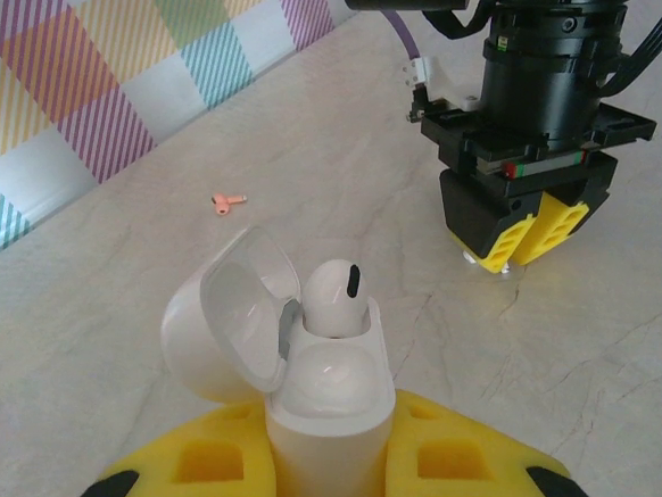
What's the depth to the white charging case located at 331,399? ~6.8 cm
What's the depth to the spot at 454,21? ~22.1 cm
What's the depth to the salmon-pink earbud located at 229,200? ~42.7 cm
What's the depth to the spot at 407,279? ~31.1 cm
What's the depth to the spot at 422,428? ~7.0 cm
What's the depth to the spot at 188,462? ~6.6 cm
